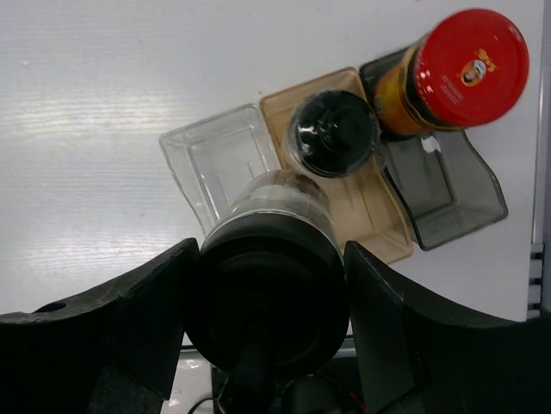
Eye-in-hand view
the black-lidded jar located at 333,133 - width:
5.6 cm.
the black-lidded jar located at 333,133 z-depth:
19.4 cm.
